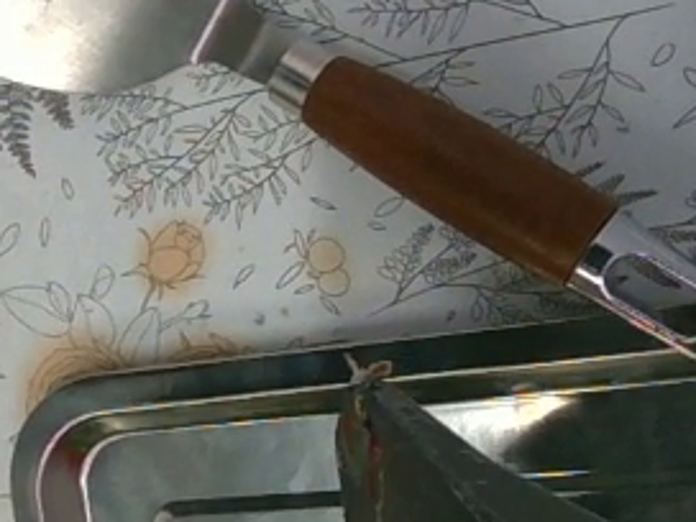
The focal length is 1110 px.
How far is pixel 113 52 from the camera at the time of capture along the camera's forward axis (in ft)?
1.015

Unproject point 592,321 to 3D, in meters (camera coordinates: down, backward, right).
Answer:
(0.015, -0.284, 0.058)

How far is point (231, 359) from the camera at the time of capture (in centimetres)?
30.8

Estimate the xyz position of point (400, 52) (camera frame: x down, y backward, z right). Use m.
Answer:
(-0.054, -0.296, 0.012)

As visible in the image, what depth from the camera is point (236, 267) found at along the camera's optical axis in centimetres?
31.1

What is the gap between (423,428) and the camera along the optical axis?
12.2 cm

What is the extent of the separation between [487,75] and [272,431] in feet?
0.366

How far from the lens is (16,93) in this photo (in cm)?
32.4

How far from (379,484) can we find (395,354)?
173 mm

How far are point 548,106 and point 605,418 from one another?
79 mm

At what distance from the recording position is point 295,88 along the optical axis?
301 millimetres

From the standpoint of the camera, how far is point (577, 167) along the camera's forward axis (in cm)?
28.8

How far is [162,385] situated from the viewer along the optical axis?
313 millimetres

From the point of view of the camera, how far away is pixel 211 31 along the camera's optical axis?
30.7 cm

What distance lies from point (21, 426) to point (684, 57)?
212mm

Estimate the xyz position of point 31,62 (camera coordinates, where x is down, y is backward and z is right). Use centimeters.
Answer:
(-5.6, -30.4, -8.9)

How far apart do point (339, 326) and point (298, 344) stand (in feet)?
0.042

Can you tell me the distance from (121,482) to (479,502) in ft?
0.789
